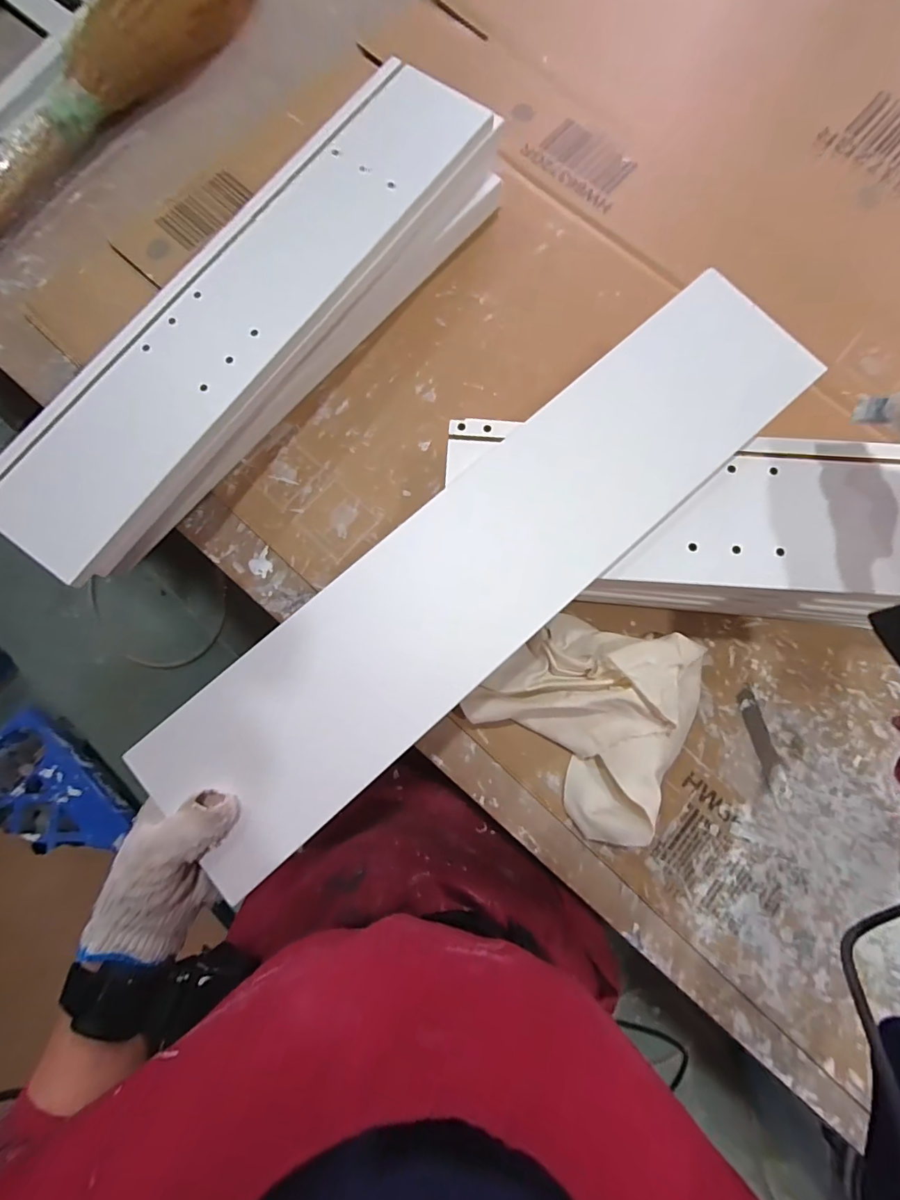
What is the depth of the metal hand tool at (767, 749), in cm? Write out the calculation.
Opposite edges: (746, 686), (780, 799)
True size parallel to the image plane ~ 10.2 cm
Size in pixels = sqrt((780 - 746)**2 + (799 - 686)**2) = 118 px
Focal length ~ 480 px
Distance from the camera = focal length * true size / size in pixels = 480 * 10.2 / 118 = 41.5 cm
